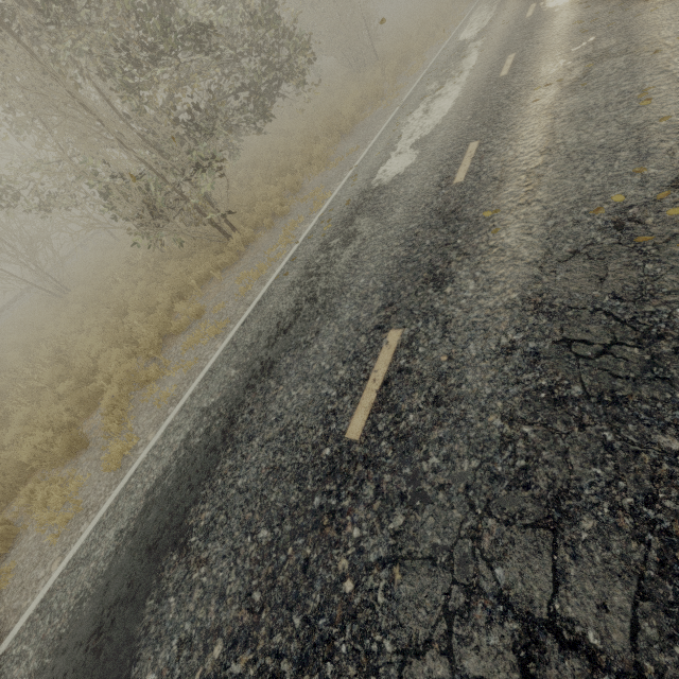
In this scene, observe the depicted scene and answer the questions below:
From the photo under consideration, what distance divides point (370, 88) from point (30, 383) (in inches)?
639

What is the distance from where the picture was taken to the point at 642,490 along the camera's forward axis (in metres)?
2.26

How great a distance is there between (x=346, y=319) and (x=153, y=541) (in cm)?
362

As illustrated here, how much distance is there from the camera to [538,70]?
768 centimetres

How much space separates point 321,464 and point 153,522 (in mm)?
2402

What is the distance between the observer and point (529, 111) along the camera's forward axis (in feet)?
21.5

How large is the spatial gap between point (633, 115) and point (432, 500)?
6254 mm

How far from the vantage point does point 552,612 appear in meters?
2.07

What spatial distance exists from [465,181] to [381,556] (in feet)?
19.1

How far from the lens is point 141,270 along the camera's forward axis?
12914 mm

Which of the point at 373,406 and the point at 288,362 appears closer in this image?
the point at 373,406

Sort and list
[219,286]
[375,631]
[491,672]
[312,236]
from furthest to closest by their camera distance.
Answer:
[219,286], [312,236], [375,631], [491,672]

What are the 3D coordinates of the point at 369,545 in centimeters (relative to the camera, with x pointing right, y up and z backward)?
(25, -169, -278)

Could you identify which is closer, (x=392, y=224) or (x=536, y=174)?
(x=536, y=174)

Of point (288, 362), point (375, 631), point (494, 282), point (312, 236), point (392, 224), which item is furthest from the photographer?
point (312, 236)

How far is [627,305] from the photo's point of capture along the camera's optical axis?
10.3 ft

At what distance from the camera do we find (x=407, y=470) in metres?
3.04

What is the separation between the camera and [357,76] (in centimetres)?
1983

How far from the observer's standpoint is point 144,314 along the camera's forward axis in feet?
33.0

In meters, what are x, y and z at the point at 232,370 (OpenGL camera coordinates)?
(-1.76, -0.52, -5.60)

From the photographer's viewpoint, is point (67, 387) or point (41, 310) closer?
point (67, 387)

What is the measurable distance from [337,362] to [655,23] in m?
9.23
